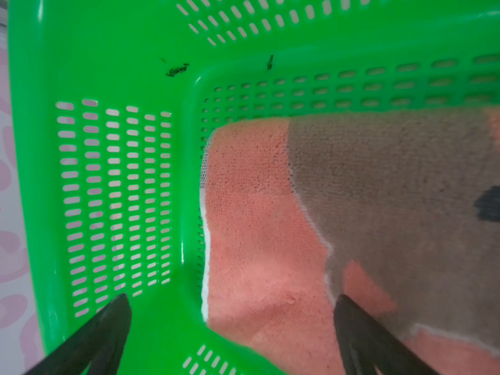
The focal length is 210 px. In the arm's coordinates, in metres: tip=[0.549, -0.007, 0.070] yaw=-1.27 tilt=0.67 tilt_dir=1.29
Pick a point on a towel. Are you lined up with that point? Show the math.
Towel: at (384, 208)
Spot straight below the gripper: (255, 279)
Offset right in the image ≈ 0.056 m
Offset up in the image ≈ 0.043 m
Image right, in the arm's axes = (cos(yaw), sin(yaw)) = (cos(-1.27), sin(-1.27)) = (0.296, -0.955)
Image up, in the arm's axes = (-sin(yaw), cos(yaw)) = (0.955, 0.296)
Move = offset right × image right + offset up × image up = 0.056 × (0.296, -0.955) + 0.043 × (0.955, 0.296) = (0.058, -0.041) m
Goal = tip + move = (0.549, -0.007) + (0.058, -0.041) = (0.607, -0.048) m
Length of the move = √(0.058² + (-0.041)²) = 0.071 m
Lined up (within 0.02 m)? 0.071 ≥ 0.02, so no
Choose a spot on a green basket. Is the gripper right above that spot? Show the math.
Green basket: at (130, 76)
Spot straight below the gripper: (255, 279)
Offset right in the image ≈ -0.070 m
Offset up in the image ≈ 0.108 m
Image right, in the arm's axes = (cos(yaw), sin(yaw)) = (cos(-1.27), sin(-1.27)) = (0.296, -0.955)
Image up, in the arm's axes = (-sin(yaw), cos(yaw)) = (0.955, 0.296)
Move = offset right × image right + offset up × image up = -0.070 × (0.296, -0.955) + 0.108 × (0.955, 0.296) = (0.082, 0.099) m
Goal = tip + move = (0.549, -0.007) + (0.082, 0.099) = (0.631, 0.092) m
Length of the move = √(0.082² + 0.099²) = 0.129 m
Lined up (within 0.02 m)? 0.129 ≥ 0.02, so no
